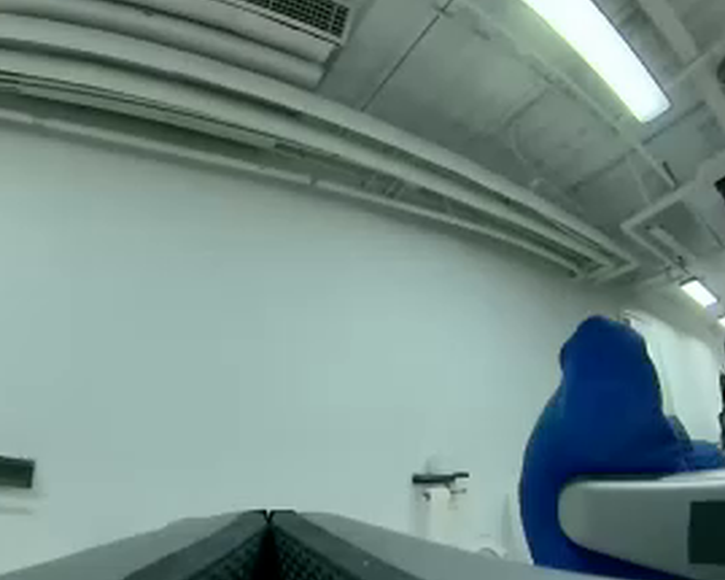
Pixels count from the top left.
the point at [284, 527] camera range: 0.1 m
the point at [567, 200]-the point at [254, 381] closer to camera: the point at [254, 381]
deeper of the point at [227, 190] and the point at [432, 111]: the point at [432, 111]
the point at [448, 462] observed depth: 2.0 m
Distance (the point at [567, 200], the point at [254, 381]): 3.1 m
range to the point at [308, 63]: 1.8 m
